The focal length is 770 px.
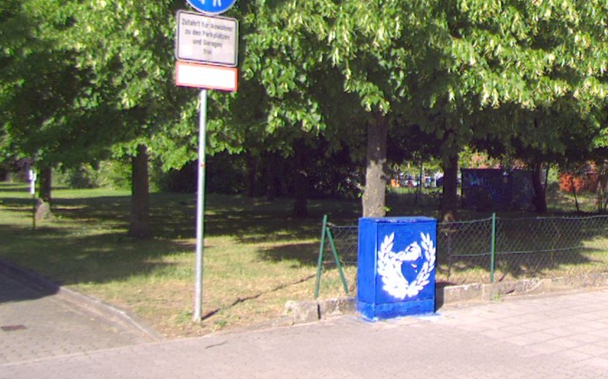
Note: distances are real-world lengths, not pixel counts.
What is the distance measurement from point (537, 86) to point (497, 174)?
20.2 m

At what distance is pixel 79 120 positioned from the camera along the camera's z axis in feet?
49.7

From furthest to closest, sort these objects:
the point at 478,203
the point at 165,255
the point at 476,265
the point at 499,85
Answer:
the point at 478,203
the point at 165,255
the point at 476,265
the point at 499,85

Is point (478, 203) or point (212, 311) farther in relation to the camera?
point (478, 203)

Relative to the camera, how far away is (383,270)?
304 inches

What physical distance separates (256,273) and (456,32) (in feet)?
13.8

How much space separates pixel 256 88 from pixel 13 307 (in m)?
3.36

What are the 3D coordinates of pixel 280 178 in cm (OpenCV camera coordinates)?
(-107, -53, 3790)

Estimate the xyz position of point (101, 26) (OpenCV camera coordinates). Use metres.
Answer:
(-2.16, -1.72, 8.80)

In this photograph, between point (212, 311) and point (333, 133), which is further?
point (333, 133)

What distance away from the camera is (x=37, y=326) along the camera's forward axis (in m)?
7.62

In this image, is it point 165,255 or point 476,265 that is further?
point 165,255

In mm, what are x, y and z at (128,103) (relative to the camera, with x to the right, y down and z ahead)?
(-1787, -860, 8384)

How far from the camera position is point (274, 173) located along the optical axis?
3774 centimetres

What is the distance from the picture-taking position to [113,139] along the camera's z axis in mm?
13923

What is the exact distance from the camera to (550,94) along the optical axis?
7797mm

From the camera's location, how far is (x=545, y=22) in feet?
25.0

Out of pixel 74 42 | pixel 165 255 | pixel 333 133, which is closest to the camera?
pixel 74 42

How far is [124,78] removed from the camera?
926 centimetres

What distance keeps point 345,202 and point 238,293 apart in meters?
22.2

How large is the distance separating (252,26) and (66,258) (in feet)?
18.5

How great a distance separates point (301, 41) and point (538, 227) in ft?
44.2

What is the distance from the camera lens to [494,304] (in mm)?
8462
